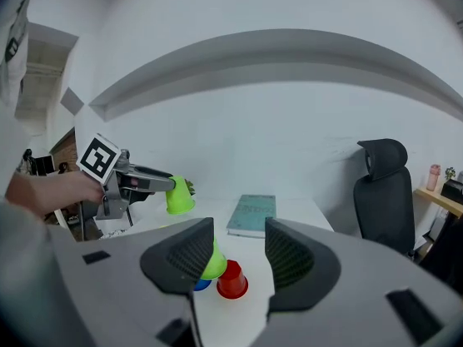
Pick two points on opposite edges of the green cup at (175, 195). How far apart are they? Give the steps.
Actual size ≈ 5.4 cm
Edge pixels: (165, 196), (190, 194)
Size in pixels = sqrt((190 - 165)^2 + (196 - 194)^2) = 25 px
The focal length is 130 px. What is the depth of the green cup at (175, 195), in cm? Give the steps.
Distance = focal length * actual size / size in pixels = 130 * 5.4 / 25 = 28.1 cm
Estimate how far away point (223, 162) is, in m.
0.622
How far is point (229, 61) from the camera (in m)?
0.521
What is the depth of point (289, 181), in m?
0.581
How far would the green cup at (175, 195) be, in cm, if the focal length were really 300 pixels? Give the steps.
Distance = focal length * actual size / size in pixels = 300 * 5.4 / 25 = 64.8 cm
